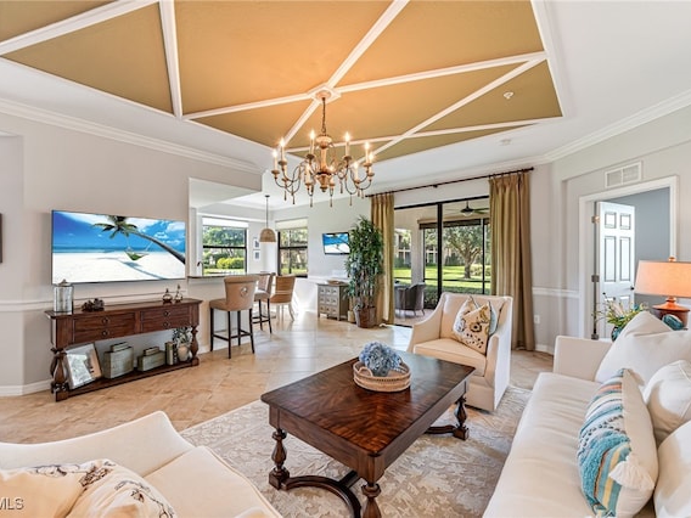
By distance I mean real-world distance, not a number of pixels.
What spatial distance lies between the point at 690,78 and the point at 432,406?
3273 millimetres

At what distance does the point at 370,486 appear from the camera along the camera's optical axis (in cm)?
135

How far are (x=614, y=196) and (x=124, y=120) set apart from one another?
5.39m

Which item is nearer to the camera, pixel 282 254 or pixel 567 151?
pixel 567 151

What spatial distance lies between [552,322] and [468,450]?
10.1 feet

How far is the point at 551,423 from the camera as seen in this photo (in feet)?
5.29

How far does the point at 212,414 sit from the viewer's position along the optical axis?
257 centimetres

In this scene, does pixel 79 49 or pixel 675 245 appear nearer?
pixel 79 49

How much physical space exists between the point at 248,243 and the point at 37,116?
17.8 feet

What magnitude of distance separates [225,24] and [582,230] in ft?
14.7

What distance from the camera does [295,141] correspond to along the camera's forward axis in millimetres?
3667

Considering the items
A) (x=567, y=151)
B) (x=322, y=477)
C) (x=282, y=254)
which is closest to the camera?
(x=322, y=477)

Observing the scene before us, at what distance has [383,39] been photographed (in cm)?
201

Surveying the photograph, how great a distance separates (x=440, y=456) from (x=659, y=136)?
3.55 meters

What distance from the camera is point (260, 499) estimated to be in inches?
42.5

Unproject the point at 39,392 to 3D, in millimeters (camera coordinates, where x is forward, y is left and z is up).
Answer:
(2857, 2941, -1278)

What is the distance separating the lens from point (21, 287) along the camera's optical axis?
9.22ft

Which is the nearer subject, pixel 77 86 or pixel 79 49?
pixel 79 49

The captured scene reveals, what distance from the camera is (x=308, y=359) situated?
4.01 metres

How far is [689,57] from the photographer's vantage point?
2360mm

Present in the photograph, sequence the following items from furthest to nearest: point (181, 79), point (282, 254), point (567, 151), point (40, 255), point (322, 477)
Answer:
1. point (282, 254)
2. point (567, 151)
3. point (40, 255)
4. point (181, 79)
5. point (322, 477)

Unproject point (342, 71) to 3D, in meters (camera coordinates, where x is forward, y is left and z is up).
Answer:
(2.31, 0.03, 1.38)

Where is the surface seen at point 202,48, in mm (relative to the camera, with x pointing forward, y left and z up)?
(2031, 951, 1397)
